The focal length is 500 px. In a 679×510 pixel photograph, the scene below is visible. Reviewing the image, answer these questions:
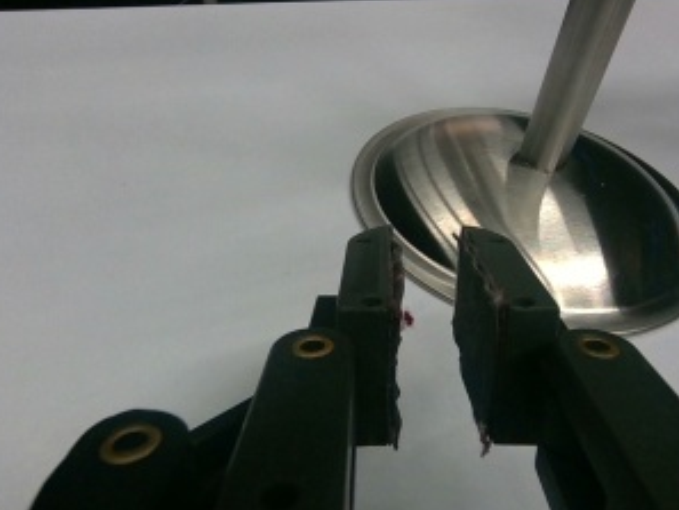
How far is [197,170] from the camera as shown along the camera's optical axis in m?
0.201

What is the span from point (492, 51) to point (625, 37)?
12.6 cm

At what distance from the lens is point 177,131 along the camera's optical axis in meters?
0.221

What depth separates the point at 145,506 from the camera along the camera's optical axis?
1.89 inches

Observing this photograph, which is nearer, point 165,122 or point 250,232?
point 250,232

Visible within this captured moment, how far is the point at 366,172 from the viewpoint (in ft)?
0.661

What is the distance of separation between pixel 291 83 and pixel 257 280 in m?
0.143

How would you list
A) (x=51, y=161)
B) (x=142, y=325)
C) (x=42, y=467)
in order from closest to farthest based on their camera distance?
(x=42, y=467), (x=142, y=325), (x=51, y=161)

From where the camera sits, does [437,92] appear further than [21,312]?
Yes

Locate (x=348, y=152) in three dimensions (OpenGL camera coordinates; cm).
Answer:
(0.5, 4.5, -21.7)

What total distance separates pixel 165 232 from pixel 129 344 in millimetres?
47

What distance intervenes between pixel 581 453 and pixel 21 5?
205.7 centimetres

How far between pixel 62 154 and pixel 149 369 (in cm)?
11.5

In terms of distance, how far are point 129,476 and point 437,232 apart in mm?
139

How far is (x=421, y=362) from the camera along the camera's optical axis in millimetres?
138

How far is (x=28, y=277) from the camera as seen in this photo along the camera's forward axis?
6.12 inches

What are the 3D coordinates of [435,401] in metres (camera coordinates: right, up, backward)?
(0.026, -0.039, -0.130)

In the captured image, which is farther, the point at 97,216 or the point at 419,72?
the point at 419,72

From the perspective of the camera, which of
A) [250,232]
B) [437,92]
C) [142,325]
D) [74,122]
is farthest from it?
[437,92]

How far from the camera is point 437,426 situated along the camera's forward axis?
0.124 meters

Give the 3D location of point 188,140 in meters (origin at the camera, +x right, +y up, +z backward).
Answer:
(-0.064, 0.049, -0.216)

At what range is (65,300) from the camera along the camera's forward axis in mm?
150

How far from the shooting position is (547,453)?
0.229 feet
